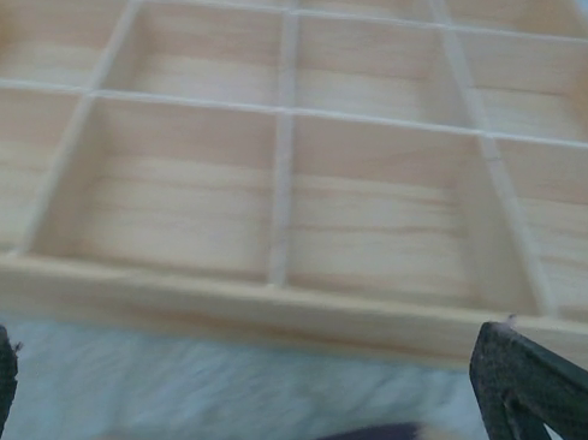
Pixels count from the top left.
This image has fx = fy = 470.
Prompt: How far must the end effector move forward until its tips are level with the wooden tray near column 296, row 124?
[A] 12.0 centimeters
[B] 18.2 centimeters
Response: [B]

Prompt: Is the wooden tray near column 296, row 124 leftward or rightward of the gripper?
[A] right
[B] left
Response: [A]

